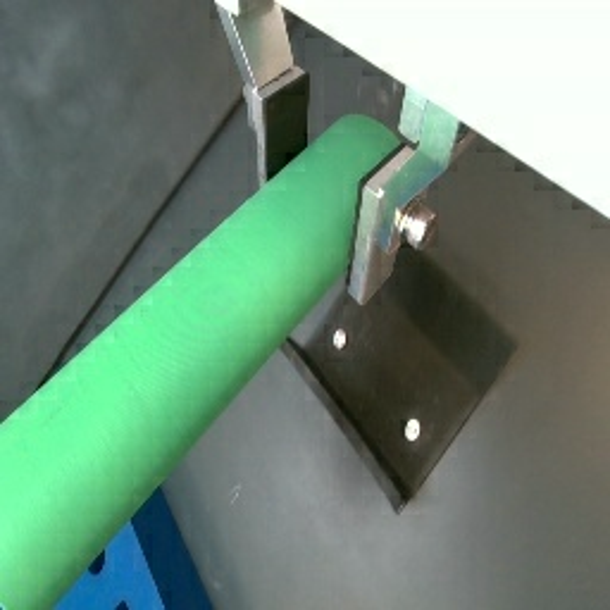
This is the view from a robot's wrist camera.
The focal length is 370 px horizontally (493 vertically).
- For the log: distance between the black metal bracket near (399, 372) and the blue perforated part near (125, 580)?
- 237 millimeters
